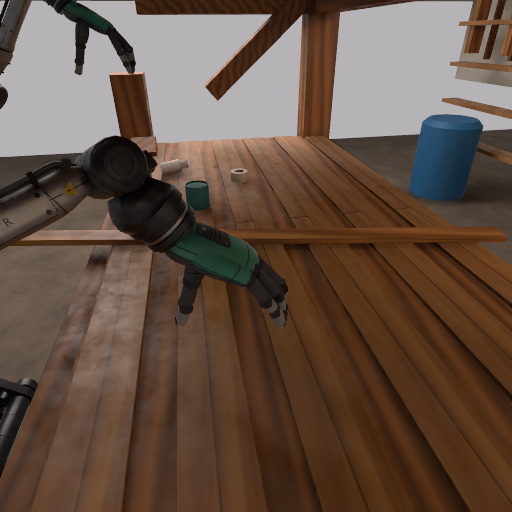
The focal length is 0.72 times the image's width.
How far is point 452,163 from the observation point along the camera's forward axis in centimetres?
289.2

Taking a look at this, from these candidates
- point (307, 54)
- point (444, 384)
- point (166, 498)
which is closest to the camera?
point (166, 498)

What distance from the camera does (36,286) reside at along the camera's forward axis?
2.092 metres

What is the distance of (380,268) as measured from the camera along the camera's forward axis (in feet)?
2.373

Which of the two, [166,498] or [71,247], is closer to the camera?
[166,498]

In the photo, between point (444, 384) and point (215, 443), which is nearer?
point (215, 443)

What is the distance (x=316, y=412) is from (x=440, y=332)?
0.833 feet

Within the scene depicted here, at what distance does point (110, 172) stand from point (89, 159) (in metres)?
0.019

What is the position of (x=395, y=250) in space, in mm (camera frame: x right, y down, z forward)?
(287, -11, 768)

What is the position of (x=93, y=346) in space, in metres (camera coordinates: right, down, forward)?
(-0.235, 0.131, 0.539)

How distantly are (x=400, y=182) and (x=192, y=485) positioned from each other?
3542 millimetres

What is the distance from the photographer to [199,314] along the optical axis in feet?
1.962

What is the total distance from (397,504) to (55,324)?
1836 millimetres

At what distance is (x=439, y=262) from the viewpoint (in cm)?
74.0

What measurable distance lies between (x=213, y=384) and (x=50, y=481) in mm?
194

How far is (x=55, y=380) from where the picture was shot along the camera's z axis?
521mm

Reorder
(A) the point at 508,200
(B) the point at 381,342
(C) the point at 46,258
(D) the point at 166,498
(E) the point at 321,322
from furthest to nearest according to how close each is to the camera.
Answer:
(A) the point at 508,200 > (C) the point at 46,258 > (E) the point at 321,322 > (B) the point at 381,342 > (D) the point at 166,498

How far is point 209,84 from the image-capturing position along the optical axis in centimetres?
147.0

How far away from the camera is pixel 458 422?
42.8 cm

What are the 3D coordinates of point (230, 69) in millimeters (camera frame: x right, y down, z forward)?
(-100, -729, 1457)

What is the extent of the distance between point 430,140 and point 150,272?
9.376ft

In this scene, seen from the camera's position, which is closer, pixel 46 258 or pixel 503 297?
pixel 503 297

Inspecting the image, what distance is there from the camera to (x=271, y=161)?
4.313 feet
